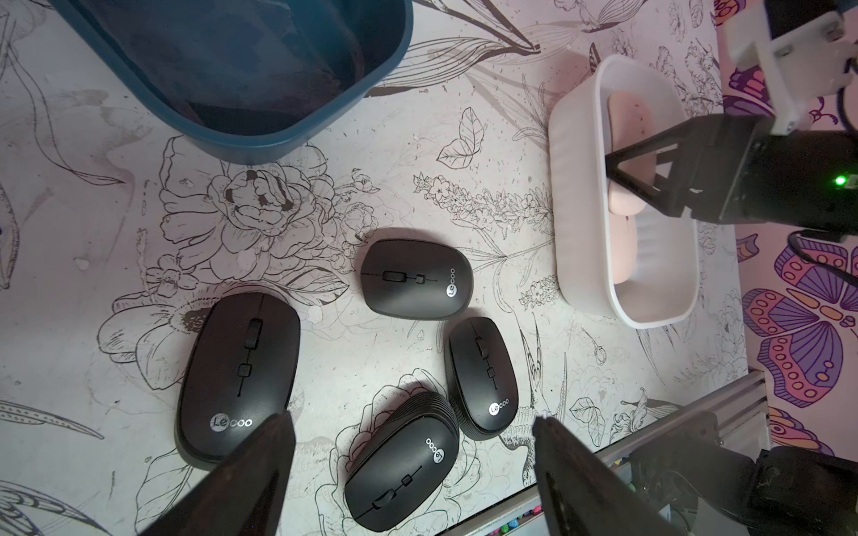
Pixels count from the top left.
Question: how far sideways is the white plastic tub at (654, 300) from the tool tip
Answer: right 0.268 m

Question: Along the approach direction, how far must the gripper still advance to reach the white plastic tub?
Answer: about 0.220 m

